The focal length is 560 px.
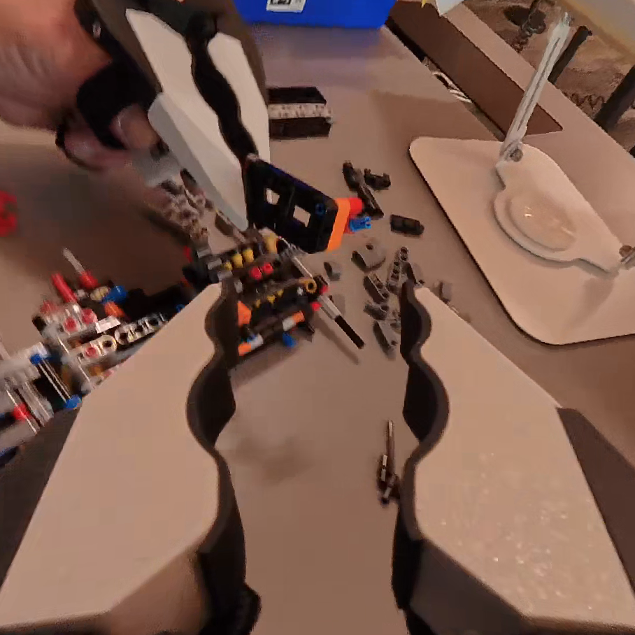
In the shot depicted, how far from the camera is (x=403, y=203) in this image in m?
0.45

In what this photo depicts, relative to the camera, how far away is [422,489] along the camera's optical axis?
0.252 ft

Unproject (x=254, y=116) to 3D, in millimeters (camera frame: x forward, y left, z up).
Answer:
(276, 30, 96)

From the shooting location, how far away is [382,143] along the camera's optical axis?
1.611 ft

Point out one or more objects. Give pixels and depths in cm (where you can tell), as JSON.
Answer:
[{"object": "long partly built model", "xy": [114, 330], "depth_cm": 27.3}, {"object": "loose black axle", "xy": [388, 461]}]

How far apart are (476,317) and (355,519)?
0.18 meters

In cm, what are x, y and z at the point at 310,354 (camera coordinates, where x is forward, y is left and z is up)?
(32.7, 0.3, -2.2)

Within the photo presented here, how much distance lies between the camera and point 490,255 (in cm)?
43.1

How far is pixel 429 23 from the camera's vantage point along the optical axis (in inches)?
26.78

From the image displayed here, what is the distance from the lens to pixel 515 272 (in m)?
0.43

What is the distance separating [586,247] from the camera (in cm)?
47.2

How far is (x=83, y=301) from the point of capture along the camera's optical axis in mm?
268
